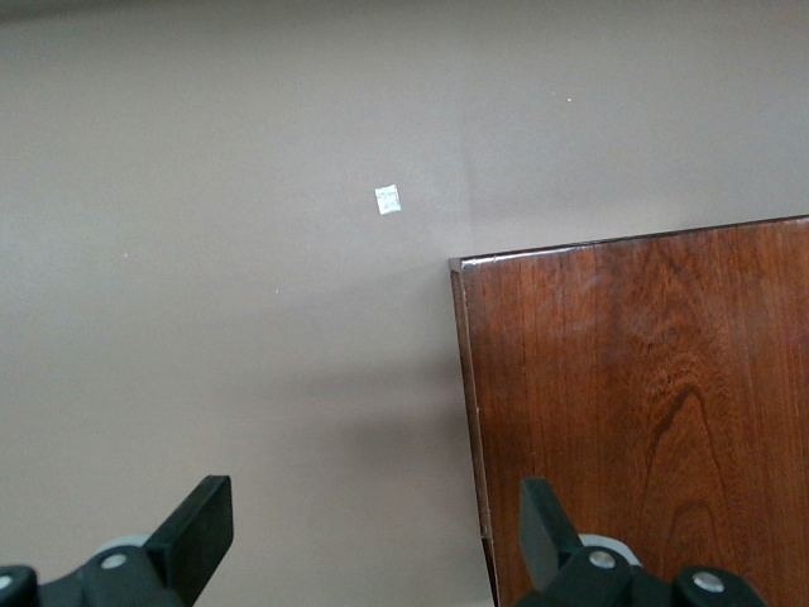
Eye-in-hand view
The horizontal offset in the image from the tool tip to the wooden box at <638, 405> is 0.180m to the right.
The along-axis distance from the fingertips to the wooden box at <638, 405> works out to 0.193m.
